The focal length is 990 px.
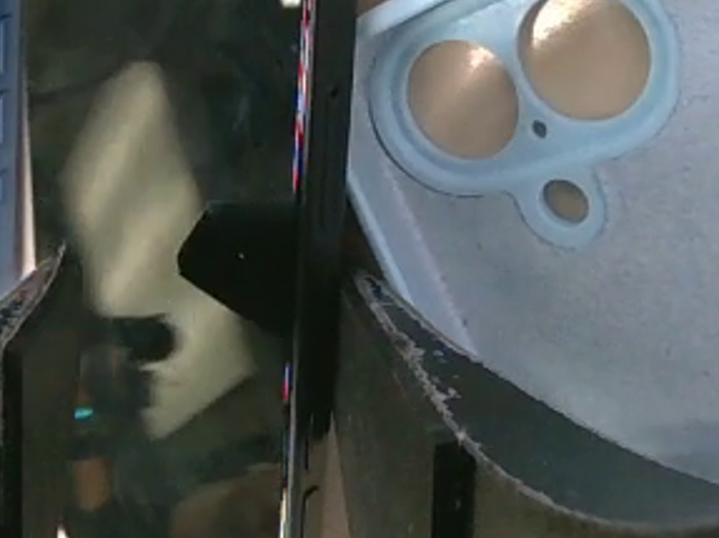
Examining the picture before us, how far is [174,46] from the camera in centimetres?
13.4

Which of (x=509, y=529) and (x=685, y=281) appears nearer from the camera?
(x=509, y=529)

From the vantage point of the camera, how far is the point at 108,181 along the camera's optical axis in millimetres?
152

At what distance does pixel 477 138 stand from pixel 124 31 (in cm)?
5.3

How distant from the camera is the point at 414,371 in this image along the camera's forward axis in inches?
3.97

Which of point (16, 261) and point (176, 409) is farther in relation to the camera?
point (16, 261)

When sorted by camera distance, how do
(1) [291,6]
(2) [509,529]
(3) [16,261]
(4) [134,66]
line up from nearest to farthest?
(2) [509,529], (1) [291,6], (4) [134,66], (3) [16,261]

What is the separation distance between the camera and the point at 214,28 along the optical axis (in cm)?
12.8

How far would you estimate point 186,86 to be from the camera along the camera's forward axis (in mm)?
134

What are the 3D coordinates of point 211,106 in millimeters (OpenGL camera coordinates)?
(-20, 22, -133)

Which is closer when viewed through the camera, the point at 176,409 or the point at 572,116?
the point at 572,116

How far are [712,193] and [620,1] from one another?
0.080ft

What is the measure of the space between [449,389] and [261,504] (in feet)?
0.21

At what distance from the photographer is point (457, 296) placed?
0.14m

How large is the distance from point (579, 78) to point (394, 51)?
2.5 centimetres

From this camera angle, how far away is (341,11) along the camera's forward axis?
0.395 feet

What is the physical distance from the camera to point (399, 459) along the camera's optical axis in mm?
92

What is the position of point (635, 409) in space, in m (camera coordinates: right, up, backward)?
(0.035, -0.018, -0.136)

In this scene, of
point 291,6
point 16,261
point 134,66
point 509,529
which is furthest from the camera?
point 16,261

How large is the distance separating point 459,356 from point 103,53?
74 millimetres

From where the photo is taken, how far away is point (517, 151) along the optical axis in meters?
0.13

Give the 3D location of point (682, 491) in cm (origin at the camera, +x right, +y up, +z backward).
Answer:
(2.2, -1.5, -7.2)

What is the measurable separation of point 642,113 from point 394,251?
0.04 meters
